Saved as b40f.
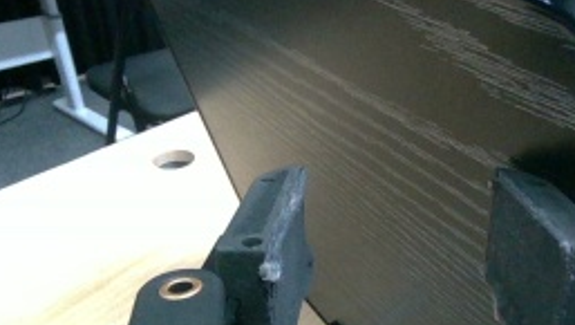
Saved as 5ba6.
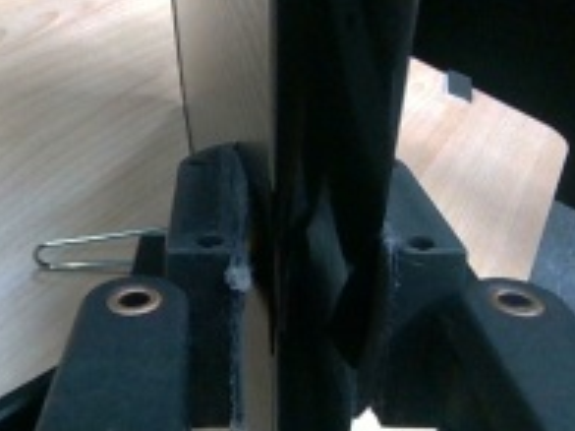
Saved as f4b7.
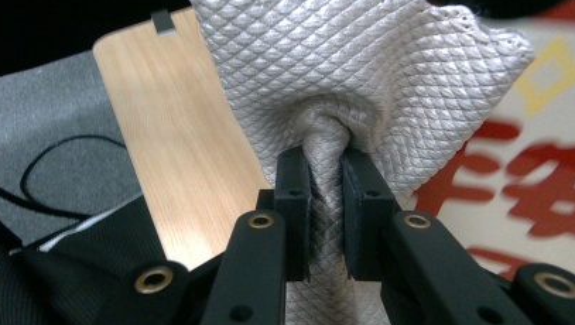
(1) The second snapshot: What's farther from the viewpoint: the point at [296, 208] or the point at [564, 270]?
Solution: the point at [564, 270]
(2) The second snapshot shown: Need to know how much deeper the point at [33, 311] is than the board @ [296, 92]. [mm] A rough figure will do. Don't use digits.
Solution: one hundred seventy-four millimetres
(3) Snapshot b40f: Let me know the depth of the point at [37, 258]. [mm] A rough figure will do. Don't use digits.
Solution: four hundred fifty-four millimetres
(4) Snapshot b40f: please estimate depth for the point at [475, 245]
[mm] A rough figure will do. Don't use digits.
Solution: one hundred forty millimetres
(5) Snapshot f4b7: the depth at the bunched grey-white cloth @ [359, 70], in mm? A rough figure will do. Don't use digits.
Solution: eighty-two millimetres
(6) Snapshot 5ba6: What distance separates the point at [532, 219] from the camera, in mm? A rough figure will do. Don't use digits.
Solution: four hundred sixteen millimetres
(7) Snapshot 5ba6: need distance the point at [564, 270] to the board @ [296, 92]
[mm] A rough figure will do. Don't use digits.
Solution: one thousand three hundred ninety-eight millimetres
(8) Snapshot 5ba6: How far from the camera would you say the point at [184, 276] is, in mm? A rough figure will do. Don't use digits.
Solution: eighty-one millimetres
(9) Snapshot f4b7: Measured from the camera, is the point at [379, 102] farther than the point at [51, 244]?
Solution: no
